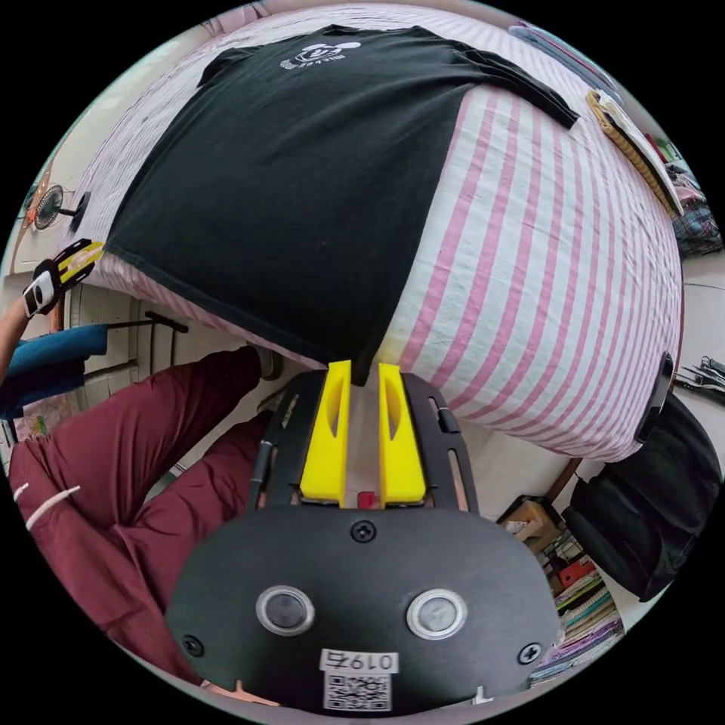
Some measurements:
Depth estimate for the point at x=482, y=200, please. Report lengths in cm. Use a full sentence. Along the camera's viewing axis, the point at x=482, y=200 is 16.9 cm out.
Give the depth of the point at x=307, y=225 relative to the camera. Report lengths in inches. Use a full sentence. Along the camera's viewing axis, the point at x=307, y=225 is 6.9 in out.
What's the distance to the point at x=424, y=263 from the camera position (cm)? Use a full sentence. In this image, the depth of the point at x=424, y=263 is roughly 18.0 cm.
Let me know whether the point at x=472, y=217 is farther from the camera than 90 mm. Yes.
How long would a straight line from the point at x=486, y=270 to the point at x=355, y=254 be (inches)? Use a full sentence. The 3D distance between the point at x=486, y=270 and the point at x=355, y=254 comes to 5.1 in.
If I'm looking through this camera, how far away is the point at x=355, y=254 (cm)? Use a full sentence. The estimated depth of the point at x=355, y=254 from the camera is 17.9 cm.
